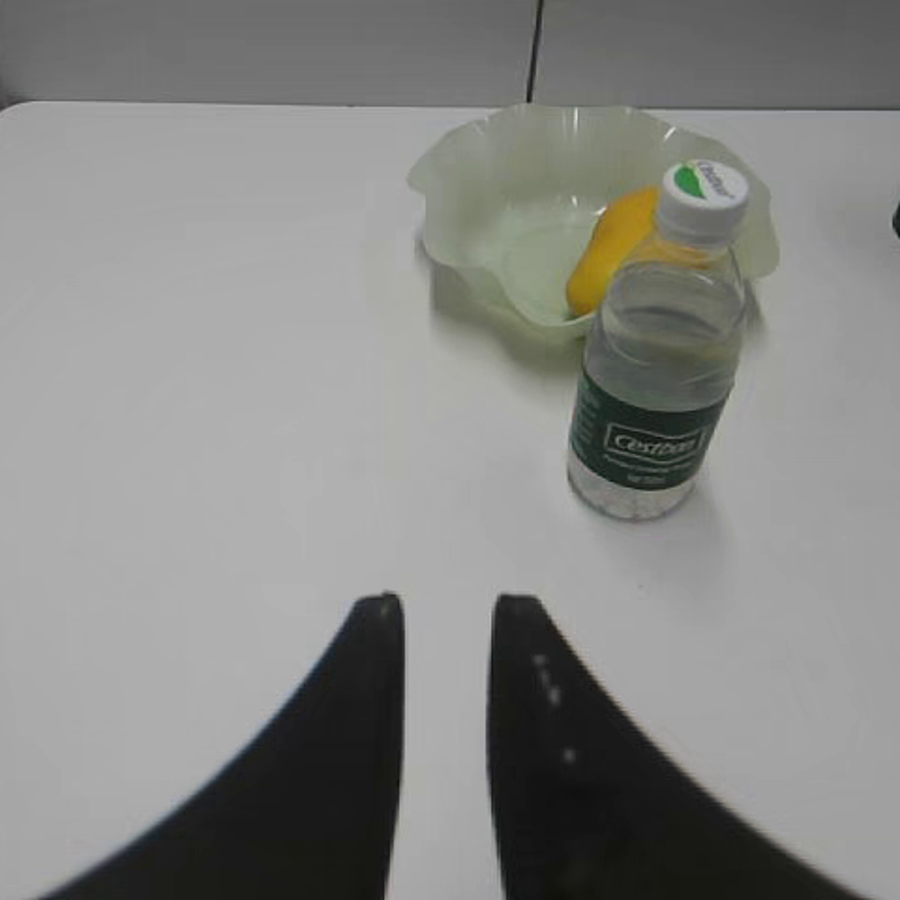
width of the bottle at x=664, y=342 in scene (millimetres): 57
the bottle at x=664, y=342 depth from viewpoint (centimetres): 36
